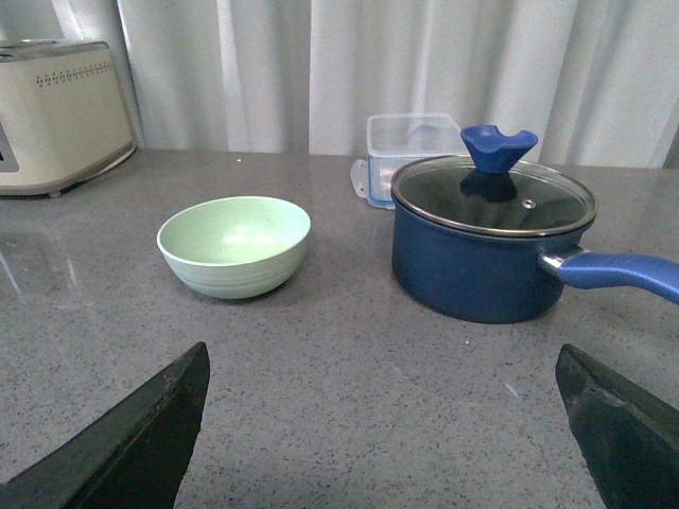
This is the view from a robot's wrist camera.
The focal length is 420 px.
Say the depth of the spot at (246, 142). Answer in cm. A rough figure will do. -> 76 centimetres
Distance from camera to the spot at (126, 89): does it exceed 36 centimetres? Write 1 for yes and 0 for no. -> 1
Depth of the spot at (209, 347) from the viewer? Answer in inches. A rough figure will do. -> 13 inches
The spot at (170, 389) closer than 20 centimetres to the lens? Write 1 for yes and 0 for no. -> 1
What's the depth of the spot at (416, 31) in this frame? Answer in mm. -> 636 millimetres
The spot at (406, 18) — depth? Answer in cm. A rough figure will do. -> 63 centimetres
